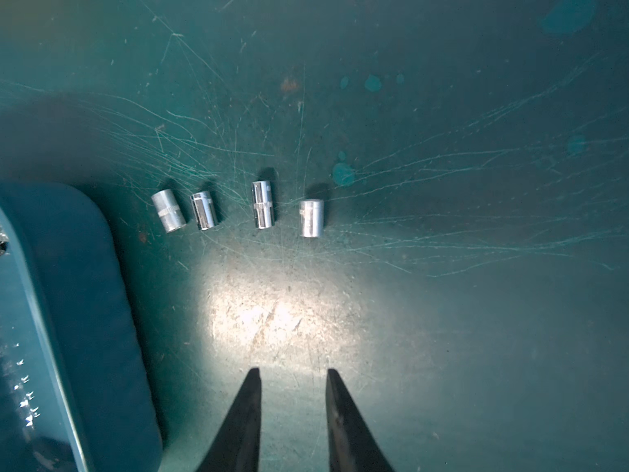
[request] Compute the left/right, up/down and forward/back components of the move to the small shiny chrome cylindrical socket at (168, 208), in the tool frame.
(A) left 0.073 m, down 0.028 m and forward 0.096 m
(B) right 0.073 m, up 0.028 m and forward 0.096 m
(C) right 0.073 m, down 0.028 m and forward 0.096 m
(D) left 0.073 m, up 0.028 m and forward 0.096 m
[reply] D
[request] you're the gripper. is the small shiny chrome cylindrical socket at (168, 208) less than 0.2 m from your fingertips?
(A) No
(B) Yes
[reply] B
